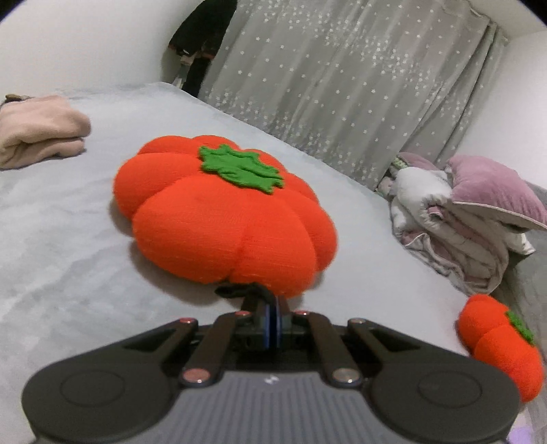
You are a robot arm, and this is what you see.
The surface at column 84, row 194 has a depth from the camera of 0.33 m.
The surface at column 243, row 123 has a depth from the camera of 1.20 m.
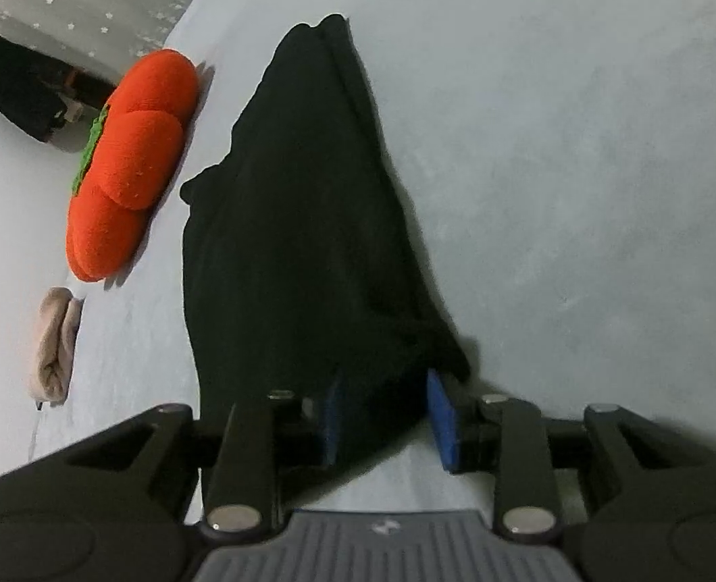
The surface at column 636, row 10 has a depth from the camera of 0.14 m.
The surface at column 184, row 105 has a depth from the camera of 0.61 m.
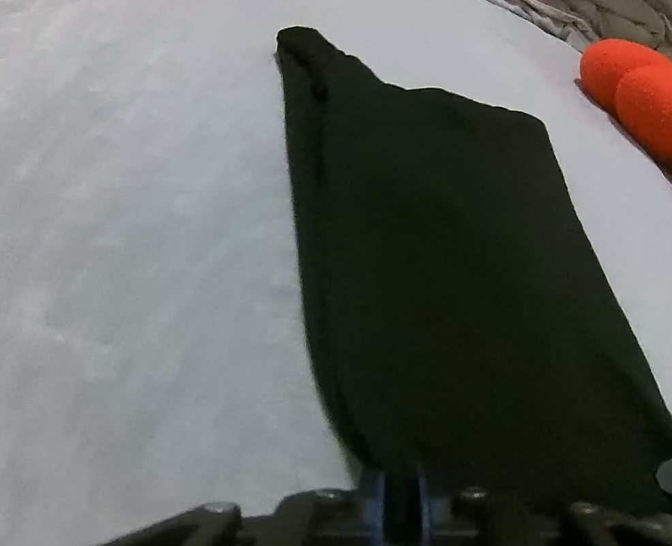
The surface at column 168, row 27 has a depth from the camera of 0.31 m.
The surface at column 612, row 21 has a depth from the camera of 0.84 m.
